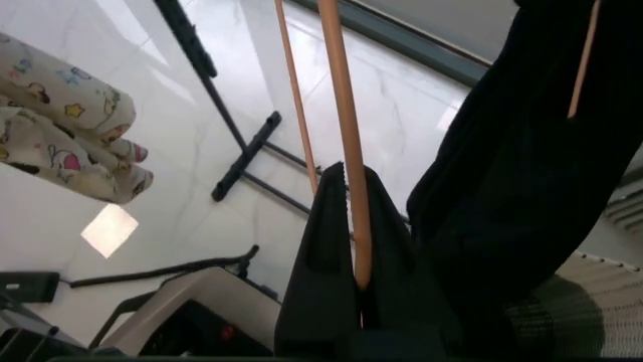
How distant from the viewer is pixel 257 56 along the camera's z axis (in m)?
1.33

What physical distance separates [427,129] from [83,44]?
149.8 cm

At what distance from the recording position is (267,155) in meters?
1.19

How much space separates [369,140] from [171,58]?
2.954 feet

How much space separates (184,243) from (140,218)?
0.634 ft

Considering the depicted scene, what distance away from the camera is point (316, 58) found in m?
1.31

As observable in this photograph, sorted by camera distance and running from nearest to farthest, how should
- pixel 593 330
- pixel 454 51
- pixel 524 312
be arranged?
pixel 593 330
pixel 524 312
pixel 454 51

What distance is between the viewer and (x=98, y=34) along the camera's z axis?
4.654 ft

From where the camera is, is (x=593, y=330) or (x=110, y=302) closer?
(x=593, y=330)

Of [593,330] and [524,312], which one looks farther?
[524,312]

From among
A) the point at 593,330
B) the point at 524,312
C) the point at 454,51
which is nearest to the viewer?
the point at 593,330

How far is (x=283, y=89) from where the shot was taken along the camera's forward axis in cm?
127.5

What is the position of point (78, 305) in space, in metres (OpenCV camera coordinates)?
(-0.768, 0.394, 1.015)

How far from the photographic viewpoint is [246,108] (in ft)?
4.13

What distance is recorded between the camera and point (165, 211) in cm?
114.3

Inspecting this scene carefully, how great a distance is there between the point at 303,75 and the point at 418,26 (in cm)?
47.0

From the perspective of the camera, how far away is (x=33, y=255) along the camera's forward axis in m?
1.08

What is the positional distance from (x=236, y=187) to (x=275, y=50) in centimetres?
59.6

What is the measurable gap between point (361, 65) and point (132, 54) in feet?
3.19

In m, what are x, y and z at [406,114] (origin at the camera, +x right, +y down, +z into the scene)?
(0.315, -0.246, 1.206)

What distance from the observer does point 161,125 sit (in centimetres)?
125.9

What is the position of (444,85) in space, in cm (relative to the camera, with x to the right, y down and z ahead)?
(46.8, -35.9, 123.4)

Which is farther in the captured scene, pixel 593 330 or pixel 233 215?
pixel 233 215
